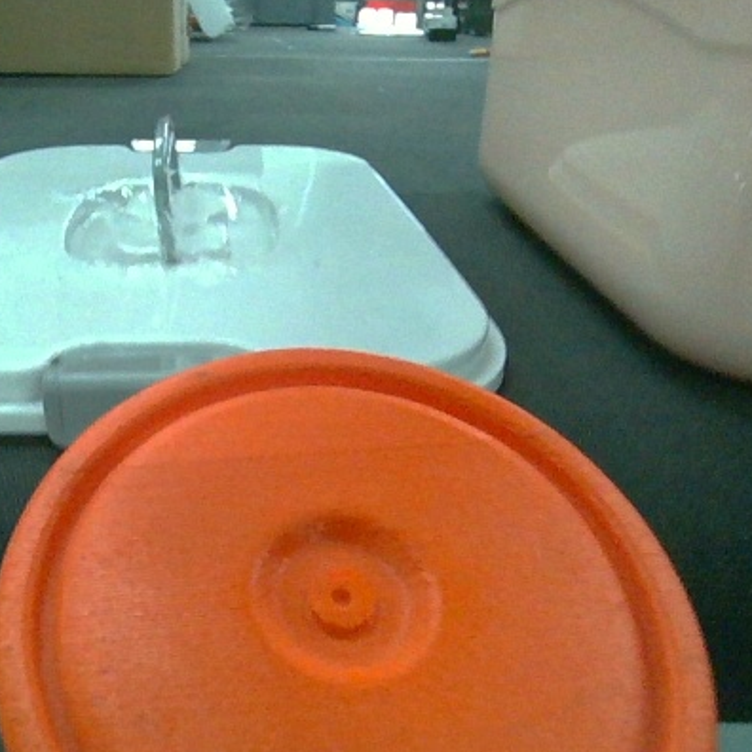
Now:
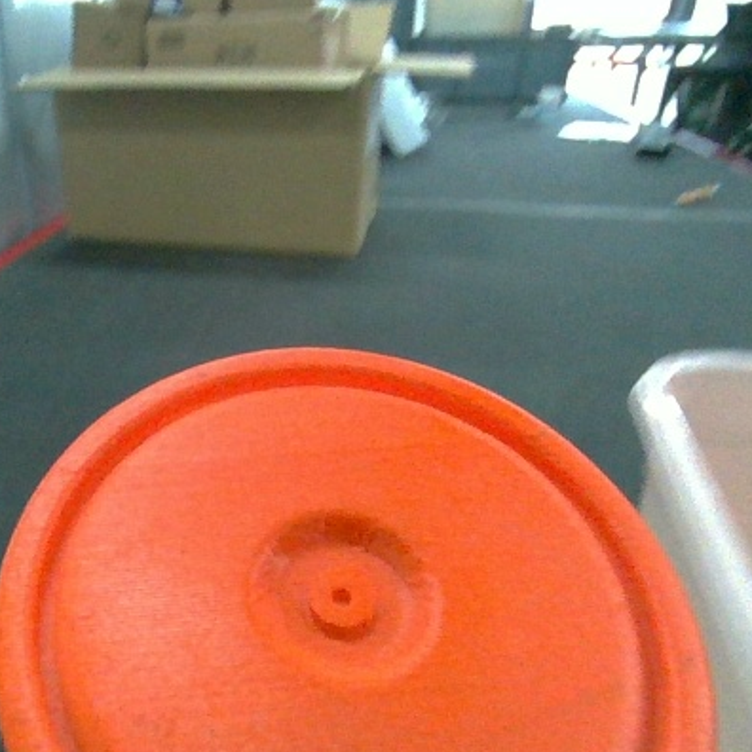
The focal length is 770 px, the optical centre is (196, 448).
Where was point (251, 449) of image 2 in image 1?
moved
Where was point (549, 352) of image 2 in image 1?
[370, 111]
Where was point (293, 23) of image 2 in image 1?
out of view
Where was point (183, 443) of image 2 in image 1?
moved
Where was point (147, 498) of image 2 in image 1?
moved
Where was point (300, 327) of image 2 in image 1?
[118, 104]
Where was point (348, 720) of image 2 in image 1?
moved
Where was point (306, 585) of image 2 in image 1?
moved
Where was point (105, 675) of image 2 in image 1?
moved
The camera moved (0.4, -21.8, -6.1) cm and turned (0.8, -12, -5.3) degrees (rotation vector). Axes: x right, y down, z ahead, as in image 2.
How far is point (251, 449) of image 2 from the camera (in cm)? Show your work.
Match in image 1: it moved, so can't triangulate
Depth by eye ≈ 6.7 cm
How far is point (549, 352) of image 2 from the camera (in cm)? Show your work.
Match in image 1: (370, 111)
Lens distortion: small
Corrected for the turn = (370, 111) rotated by (-0.8, 12, 5.3) degrees = (582, 125)
Parallax in y = 125 - 352 = -227 px
Pixels from centre = 125 - 448 = -323 px
Depth = (focal length × move down - pixels from centre × move ahead) / parallax = (770 × (-21.8) - (-323) × (-6.1)) / (-227) = (-16786 - 1970.3) / (-227) = -18756.3 / (-227) = 82.6 cm
